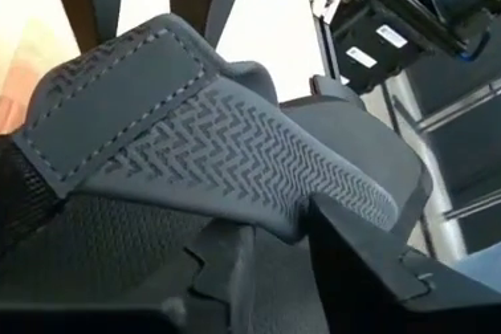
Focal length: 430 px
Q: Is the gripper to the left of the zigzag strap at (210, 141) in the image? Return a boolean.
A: false
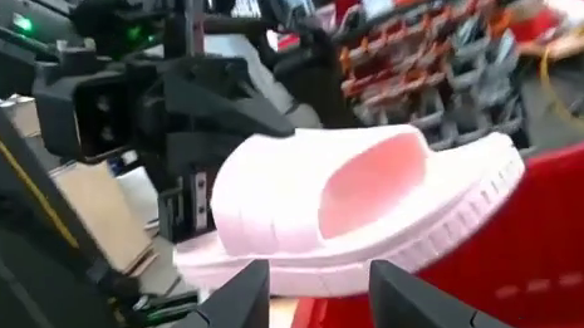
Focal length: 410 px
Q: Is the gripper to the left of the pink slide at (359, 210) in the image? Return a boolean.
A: true
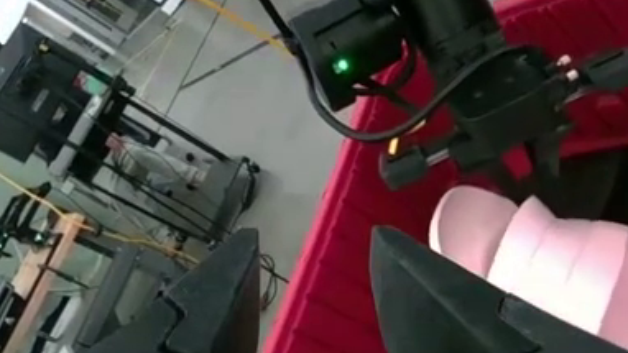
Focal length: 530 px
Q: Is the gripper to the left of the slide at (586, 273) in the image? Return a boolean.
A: true
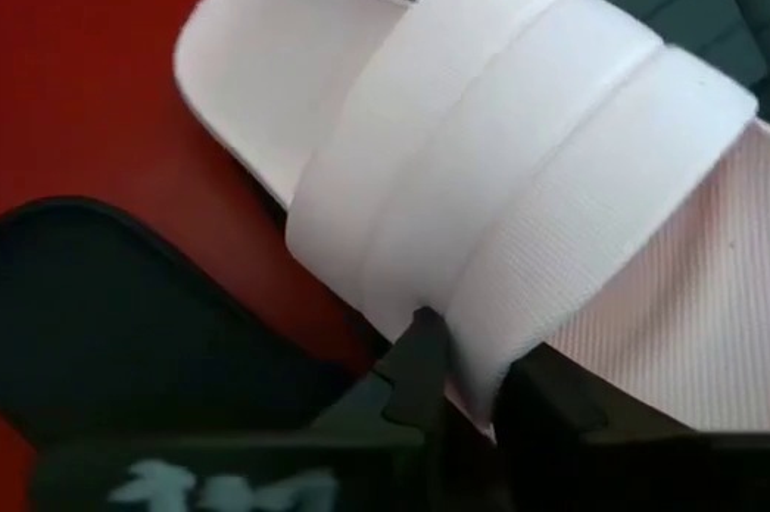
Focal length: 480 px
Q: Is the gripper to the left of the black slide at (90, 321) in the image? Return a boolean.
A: false
